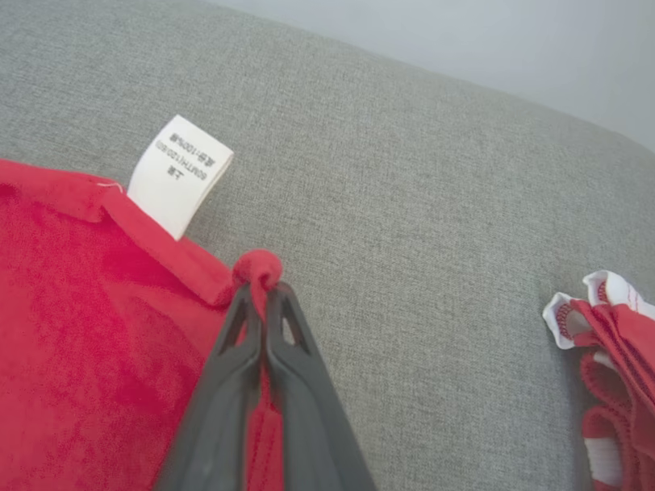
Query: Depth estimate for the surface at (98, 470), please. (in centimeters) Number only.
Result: 11.1
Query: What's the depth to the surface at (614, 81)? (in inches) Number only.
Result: 17.6
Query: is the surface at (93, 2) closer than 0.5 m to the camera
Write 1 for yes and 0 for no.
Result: 1
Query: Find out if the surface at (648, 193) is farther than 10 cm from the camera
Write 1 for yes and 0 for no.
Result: 1
